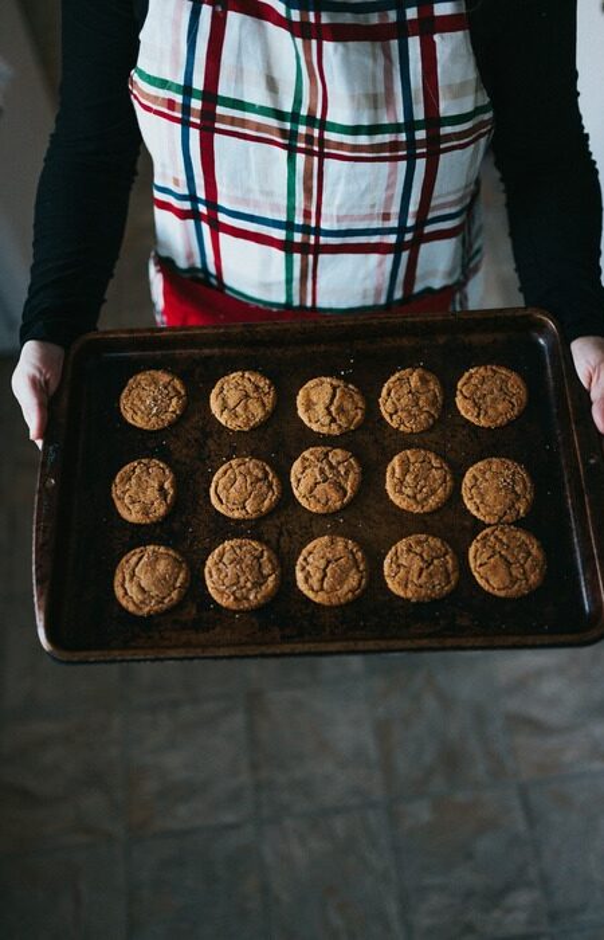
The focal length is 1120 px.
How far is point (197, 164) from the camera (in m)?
0.849
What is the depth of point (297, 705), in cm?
126.3
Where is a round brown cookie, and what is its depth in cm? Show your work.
Pixel: (508, 560)
Edges: (473, 541), (542, 579)
Span in pixels = √((542 - 473)² + (579 - 541)²) = 79 px
True span ≈ 6.3 cm
Depth = focal length · true span / span in pixels = 1120 · 6.3 / 79 = 89.3 cm
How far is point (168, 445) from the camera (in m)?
0.949
